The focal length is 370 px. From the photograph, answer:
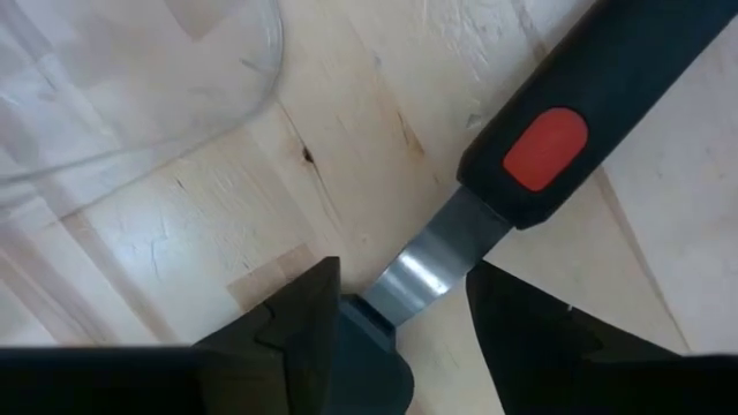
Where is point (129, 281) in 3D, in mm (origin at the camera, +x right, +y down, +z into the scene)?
(-79, 24, 123)

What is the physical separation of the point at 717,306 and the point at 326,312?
0.113 metres

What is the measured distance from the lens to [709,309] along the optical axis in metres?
0.109

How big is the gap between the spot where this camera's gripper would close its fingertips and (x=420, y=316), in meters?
0.018

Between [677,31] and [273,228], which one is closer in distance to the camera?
[677,31]

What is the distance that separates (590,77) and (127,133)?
11.8 centimetres

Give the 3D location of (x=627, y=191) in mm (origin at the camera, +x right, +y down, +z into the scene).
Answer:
(70, -5, 101)

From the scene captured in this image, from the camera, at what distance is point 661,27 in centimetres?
7.1

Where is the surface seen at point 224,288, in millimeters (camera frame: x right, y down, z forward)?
(-47, 26, 120)

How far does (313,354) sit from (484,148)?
5.6 cm

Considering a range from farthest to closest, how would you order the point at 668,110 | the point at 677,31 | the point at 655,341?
the point at 655,341 > the point at 668,110 > the point at 677,31

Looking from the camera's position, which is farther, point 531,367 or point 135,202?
point 135,202

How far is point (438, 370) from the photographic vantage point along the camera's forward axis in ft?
0.405

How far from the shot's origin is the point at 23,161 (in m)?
0.112

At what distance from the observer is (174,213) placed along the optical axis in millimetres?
114

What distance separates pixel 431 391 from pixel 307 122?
96 millimetres

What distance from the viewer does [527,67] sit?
0.306 feet

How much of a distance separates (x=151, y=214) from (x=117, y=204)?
0.011m

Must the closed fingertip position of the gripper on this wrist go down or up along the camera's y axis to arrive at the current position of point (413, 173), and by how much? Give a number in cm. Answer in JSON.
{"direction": "up", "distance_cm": 2.8}

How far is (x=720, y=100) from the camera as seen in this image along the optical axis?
0.092m

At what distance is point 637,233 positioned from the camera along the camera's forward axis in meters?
0.104

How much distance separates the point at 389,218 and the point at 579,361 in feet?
0.200

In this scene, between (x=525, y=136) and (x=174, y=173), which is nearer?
(x=525, y=136)

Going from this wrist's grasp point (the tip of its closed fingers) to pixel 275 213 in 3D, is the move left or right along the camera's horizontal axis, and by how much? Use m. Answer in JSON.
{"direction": "left", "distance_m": 0.038}

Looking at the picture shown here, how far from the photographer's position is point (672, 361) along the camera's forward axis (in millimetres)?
42

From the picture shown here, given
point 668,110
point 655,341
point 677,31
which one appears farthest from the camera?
point 655,341

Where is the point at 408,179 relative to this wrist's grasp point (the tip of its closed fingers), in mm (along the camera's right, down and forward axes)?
(0, -27, -5)
